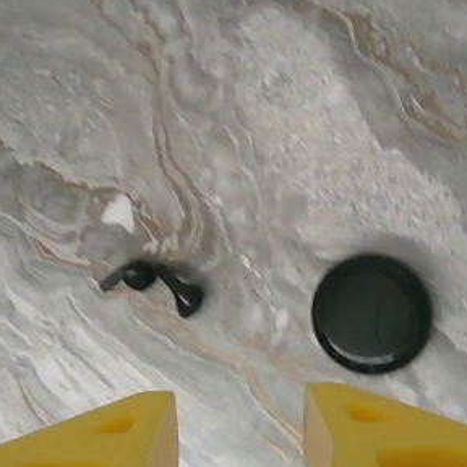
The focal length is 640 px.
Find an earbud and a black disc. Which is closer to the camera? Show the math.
Earbud: pixel (138, 273), depth ≈ 31.2 cm
Black disc: pixel (372, 304), depth ≈ 25.1 cm
Comparison: 25.1 < 31.2
Closer: black disc
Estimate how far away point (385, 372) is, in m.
0.25
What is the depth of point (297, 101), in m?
0.30
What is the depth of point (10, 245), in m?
0.36
